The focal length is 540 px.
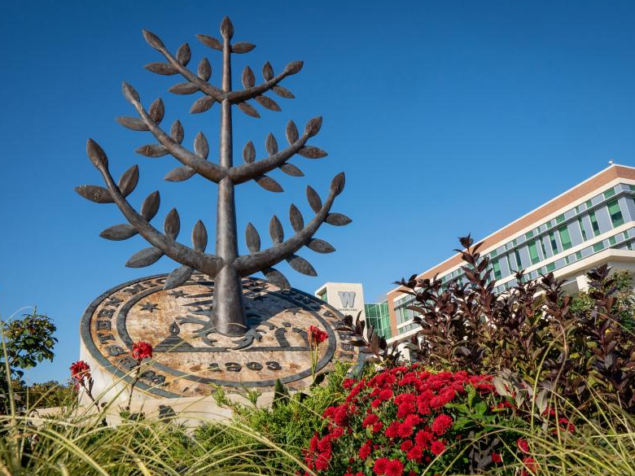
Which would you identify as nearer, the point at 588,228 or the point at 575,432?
the point at 575,432

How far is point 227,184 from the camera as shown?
7431 mm

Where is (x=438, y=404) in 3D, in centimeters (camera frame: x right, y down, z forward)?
(59, 81, 261)

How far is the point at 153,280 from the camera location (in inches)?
289

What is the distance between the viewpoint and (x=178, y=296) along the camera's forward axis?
7132 millimetres

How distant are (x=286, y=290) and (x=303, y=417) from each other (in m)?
4.29

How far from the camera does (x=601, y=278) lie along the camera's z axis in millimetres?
3953

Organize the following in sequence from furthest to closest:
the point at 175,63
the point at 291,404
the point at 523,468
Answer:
1. the point at 175,63
2. the point at 291,404
3. the point at 523,468

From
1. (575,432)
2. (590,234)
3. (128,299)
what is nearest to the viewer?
(575,432)

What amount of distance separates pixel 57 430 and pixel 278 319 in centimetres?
415

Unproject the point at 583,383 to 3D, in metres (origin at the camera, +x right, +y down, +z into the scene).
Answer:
(1.58, 0.86, 3.18)

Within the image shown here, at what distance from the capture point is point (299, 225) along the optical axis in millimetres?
7534

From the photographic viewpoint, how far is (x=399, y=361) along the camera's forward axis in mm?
4874

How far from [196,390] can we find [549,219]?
1600 inches

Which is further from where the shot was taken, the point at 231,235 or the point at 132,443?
the point at 231,235

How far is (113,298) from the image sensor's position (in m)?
6.60

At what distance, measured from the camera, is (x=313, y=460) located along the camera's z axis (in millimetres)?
2855

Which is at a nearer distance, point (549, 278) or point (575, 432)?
point (575, 432)

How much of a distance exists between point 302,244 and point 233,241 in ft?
3.14

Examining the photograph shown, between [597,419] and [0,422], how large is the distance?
123 inches

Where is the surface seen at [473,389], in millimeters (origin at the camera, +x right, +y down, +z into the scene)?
(802, 779, 2761)

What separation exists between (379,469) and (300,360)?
3752 mm

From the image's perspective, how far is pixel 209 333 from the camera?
6.40 meters
